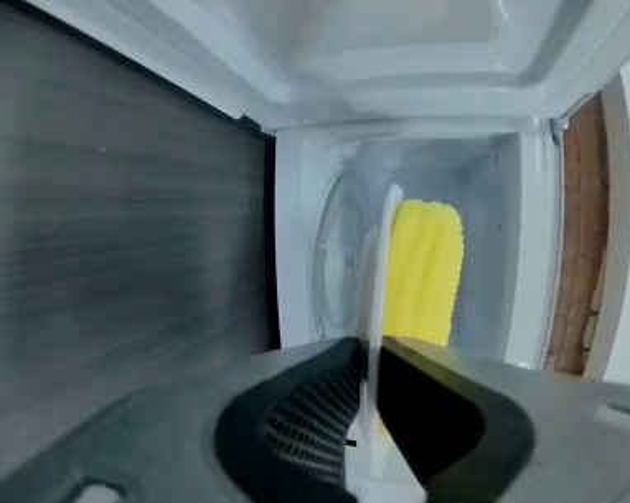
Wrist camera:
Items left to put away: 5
Is it the surface at (437,304) or the surface at (521,281) that's closer to the camera?
=> The surface at (437,304).
Give the depth of the surface at (348,101) relative to the camera. Use m.
=> Around 0.149m.
In this image, is the surface at (178,50) over 0.21m away from the camera? Yes or no?
=> No.
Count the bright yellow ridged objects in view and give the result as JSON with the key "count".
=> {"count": 1}
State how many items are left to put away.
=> 5 items
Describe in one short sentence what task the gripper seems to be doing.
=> The gripper seems to be putting a thin white item into a white appliance or taking it out.
Can you tell me which is farther away, the surface at (249,300) or the corn located at (426,271)?
=> The surface at (249,300).
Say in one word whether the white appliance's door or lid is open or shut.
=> Open
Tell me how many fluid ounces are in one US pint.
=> 16 US fluid ounces
